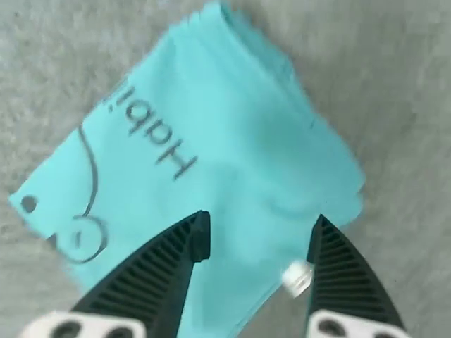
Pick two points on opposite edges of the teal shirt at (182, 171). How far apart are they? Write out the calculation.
Real size ≈ 15.0 cm
Endpoints: (108, 97), (283, 273)
Size in the image = √((283 − 108)² + (273 − 97)²) = 248 px
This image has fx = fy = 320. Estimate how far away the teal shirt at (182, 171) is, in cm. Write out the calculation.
Depth = focal length × real size ÷ size in the image = 320 × 15.0 ÷ 248 = 19.4 cm
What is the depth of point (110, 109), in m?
0.19
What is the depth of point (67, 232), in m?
0.20
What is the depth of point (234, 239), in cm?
19.4
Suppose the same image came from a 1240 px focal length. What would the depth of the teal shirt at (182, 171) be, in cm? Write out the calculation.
Depth = focal length × real size ÷ size in the image = 1240 × 15.0 ÷ 248 = 75.0 cm
